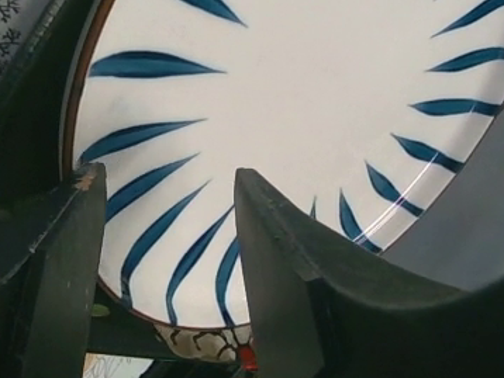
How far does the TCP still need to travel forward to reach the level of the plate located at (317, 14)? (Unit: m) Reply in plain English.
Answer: To be level with the plate located at (317, 14), the gripper must still advance 0.054 meters.
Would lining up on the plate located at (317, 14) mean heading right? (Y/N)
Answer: Y
